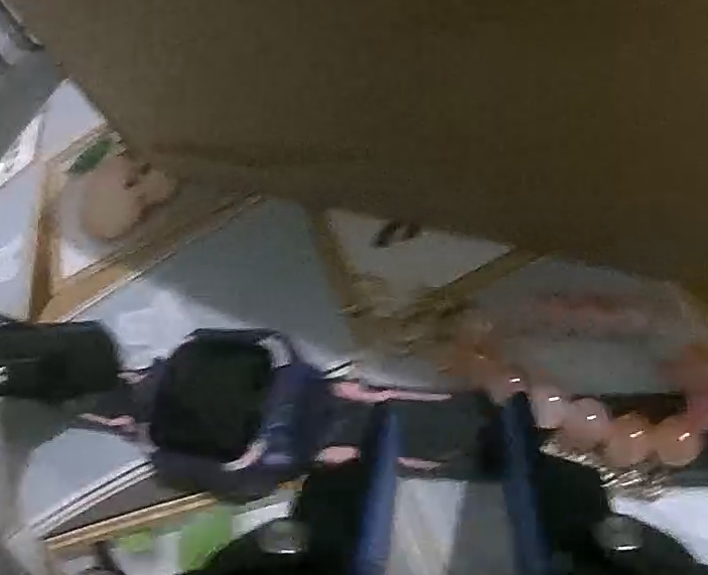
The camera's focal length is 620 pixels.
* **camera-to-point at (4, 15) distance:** 207.6 centimeters
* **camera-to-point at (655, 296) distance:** 13.1 centimeters
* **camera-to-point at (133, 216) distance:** 24.0 centimeters
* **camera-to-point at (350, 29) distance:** 10.8 centimeters
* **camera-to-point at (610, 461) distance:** 11.5 centimeters
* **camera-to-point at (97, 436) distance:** 18.5 centimeters
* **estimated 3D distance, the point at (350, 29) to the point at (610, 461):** 9.9 centimeters
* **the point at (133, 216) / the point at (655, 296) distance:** 19.6 centimeters
